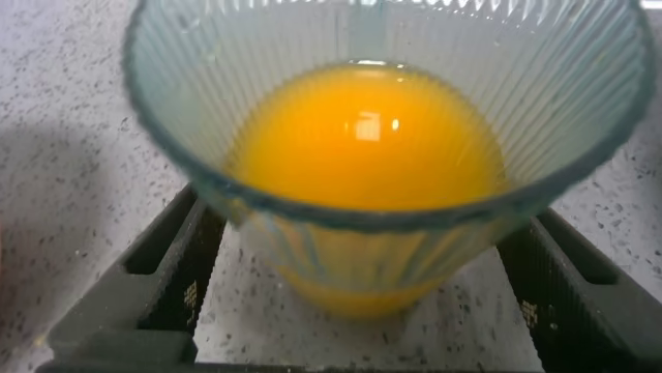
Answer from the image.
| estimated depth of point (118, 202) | 6.5 in |
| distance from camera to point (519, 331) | 5.1 in |
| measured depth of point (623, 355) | 2.4 in |
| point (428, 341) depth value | 5.0 in |
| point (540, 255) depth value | 3.4 in |
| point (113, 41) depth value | 9.2 in |
